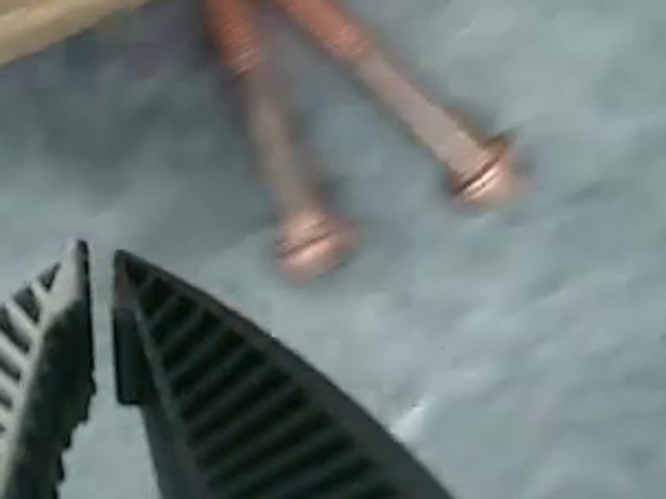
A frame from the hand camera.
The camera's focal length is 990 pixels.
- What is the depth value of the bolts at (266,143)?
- 0.203 meters
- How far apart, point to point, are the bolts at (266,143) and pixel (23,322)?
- 0.098 meters
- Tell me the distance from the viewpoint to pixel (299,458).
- 0.100 meters
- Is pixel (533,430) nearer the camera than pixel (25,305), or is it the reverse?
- pixel (25,305)
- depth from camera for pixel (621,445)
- 0.237 meters
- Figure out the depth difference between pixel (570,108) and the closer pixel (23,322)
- 0.118 meters
